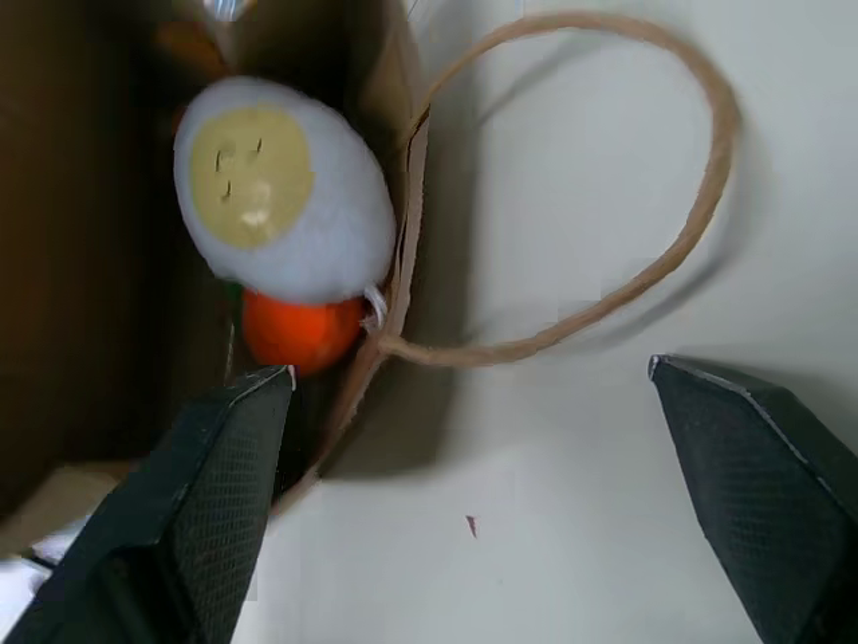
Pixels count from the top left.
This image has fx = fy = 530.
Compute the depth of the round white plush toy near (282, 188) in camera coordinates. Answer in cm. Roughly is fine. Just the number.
13
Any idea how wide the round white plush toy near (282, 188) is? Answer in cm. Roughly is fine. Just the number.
7
